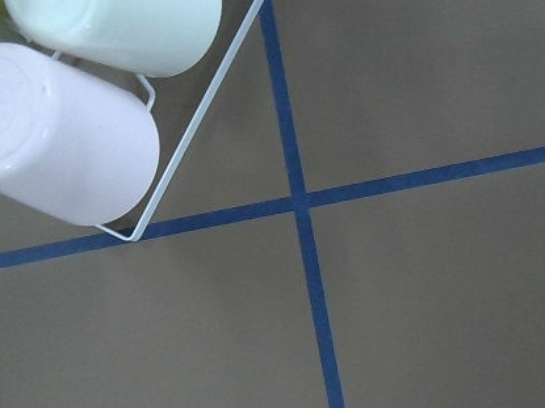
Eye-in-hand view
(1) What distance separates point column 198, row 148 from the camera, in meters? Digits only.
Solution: 0.412
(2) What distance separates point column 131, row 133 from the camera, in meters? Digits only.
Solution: 0.302
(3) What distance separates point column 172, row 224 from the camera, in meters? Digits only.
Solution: 0.408
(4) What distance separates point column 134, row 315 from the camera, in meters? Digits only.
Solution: 0.403
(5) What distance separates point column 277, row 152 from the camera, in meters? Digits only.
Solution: 0.406
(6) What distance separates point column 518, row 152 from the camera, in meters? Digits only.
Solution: 0.390
